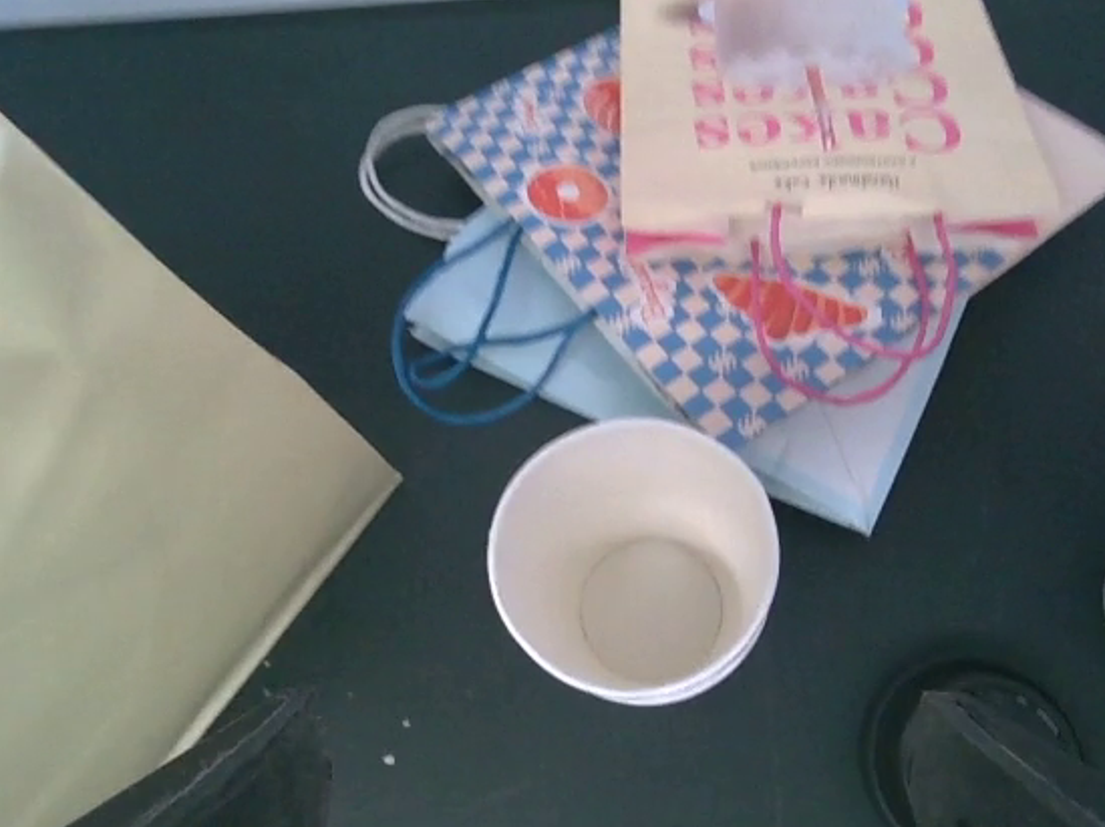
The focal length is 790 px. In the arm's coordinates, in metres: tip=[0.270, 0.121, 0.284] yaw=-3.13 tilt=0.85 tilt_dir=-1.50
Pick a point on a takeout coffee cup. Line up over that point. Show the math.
Takeout coffee cup: at (633, 540)
Going straight down, the gripper lands at: (661, 774)
Offset right in the picture ≈ -0.009 m
Offset up in the picture ≈ 0.096 m
Picture right, in the arm's axes = (cos(yaw), sin(yaw)) = (cos(-3.13), sin(-3.13)) = (-1.000, -0.012)
Picture up, in the arm's axes = (-sin(yaw), cos(yaw)) = (0.012, -1.000)
Move = offset right × picture right + offset up × picture up = -0.009 × (-1.000, -0.012) + 0.096 × (0.012, -1.000) = (0.010, -0.096) m
Goal = tip + move = (0.270, 0.121) + (0.010, -0.096) = (0.280, 0.025) m
Length of the move = √(0.010² + (-0.096)²) = 0.097 m
Already lined up (within 0.02 m)? 0.097 ≥ 0.02, so no
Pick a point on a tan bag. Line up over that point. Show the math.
Tan bag: at (860, 161)
Going straight down, the gripper lands at: (661, 774)
Offset right in the picture ≈ 0.107 m
Offset up in the picture ≈ 0.282 m
Picture right, in the arm's axes = (cos(yaw), sin(yaw)) = (cos(-3.13), sin(-3.13)) = (-1.000, -0.012)
Picture up, in the arm's axes = (-sin(yaw), cos(yaw)) = (0.012, -1.000)
Move = offset right × picture right + offset up × picture up = 0.107 × (-1.000, -0.012) + 0.282 × (0.012, -1.000) = (-0.104, -0.283) m
Goal = tip + move = (0.270, 0.121) + (-0.104, -0.283) = (0.166, -0.162) m
Length of the move = √((-0.104)² + (-0.283)²) = 0.302 m
Already lined up (within 0.02 m)? 0.302 ≥ 0.02, so no
